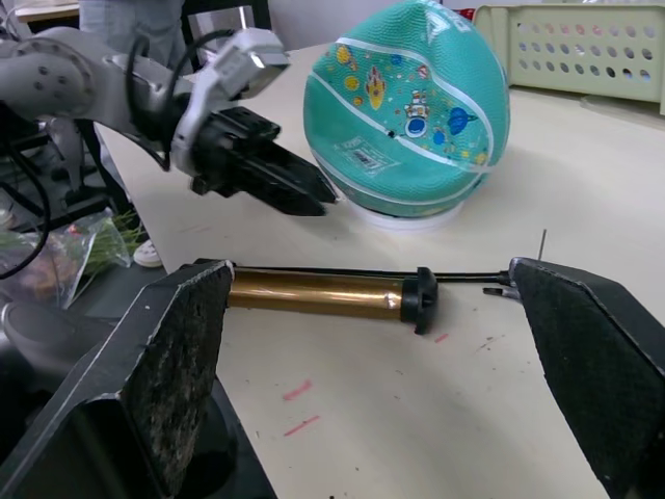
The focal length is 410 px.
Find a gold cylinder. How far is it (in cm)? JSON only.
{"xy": [273, 290], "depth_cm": 28.6}
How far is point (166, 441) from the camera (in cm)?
6.5
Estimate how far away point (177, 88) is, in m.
0.300
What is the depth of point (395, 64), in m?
0.332
